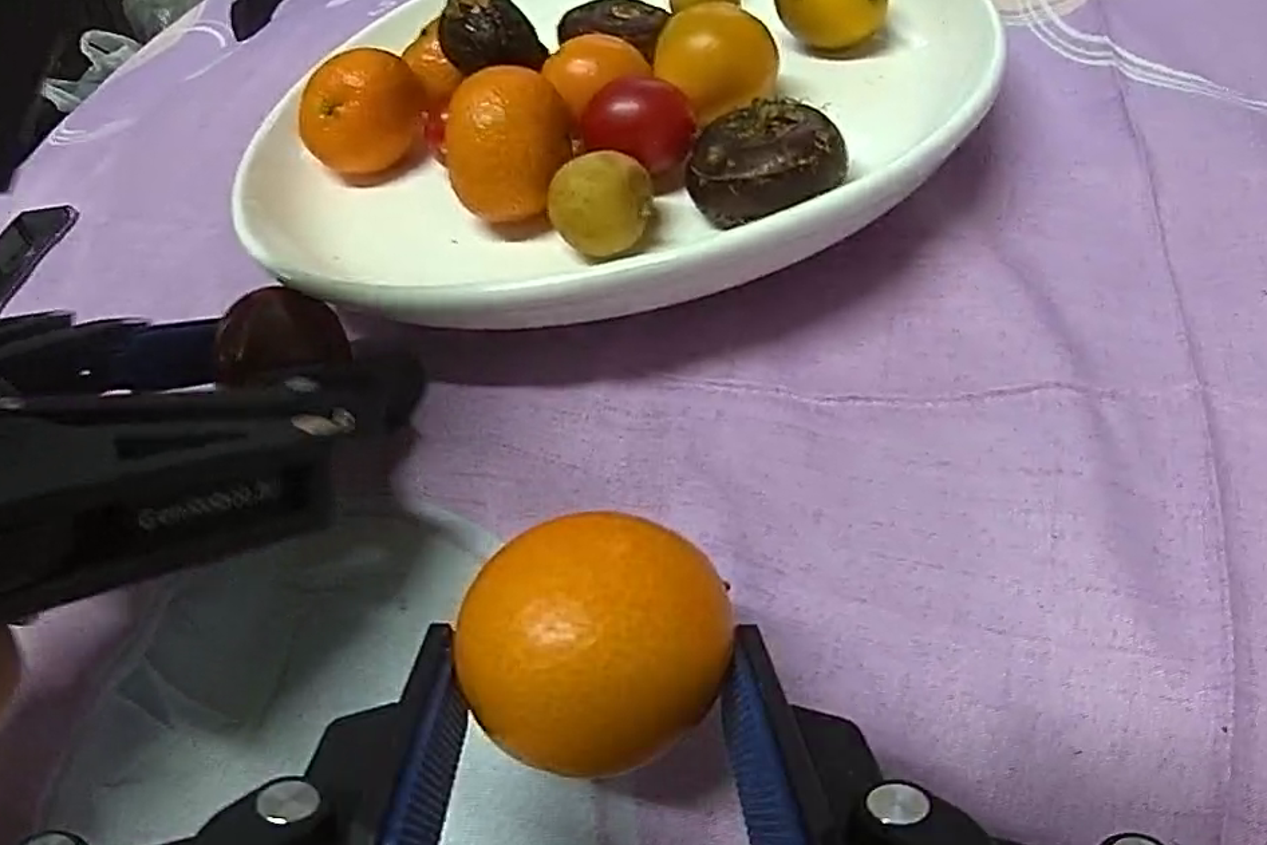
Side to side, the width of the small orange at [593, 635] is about 3.9 centimeters.
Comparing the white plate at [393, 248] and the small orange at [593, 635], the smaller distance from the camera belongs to the small orange.
